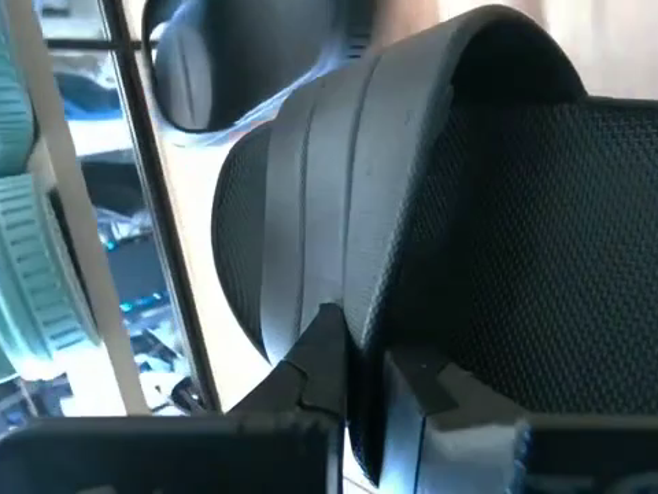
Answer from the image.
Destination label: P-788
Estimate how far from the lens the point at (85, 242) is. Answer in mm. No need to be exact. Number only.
190
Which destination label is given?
P-788
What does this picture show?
A close-up of a black slide sandal held at its strap by dark gripper jaws, with another dark sandal-like item nearby.
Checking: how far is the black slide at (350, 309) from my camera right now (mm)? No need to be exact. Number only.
95
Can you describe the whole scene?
A black slide sandal with a textured footbed fills much of the view, with dark gripper jaws around the side of its strap. Another dark, blurry item that looks like a sandal lies near the top on a light surface. On the left are ribbed teal objects and a cluttered area seen past a dark frame.
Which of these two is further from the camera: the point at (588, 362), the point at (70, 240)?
point at (70, 240)
